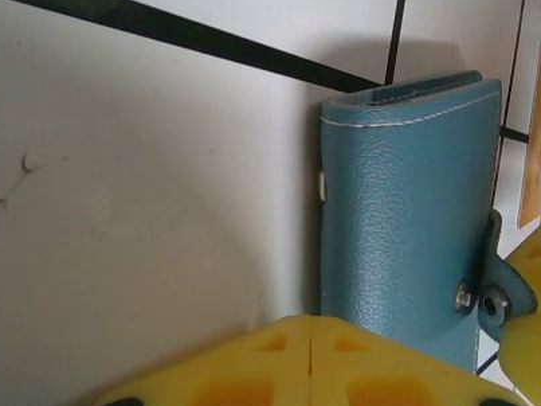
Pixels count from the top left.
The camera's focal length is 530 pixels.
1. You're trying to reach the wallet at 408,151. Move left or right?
Right.
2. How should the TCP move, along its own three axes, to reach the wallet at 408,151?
18 mm to the right; 28 mm up; 20 mm forward.
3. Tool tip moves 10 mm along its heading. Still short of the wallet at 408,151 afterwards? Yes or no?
Yes.
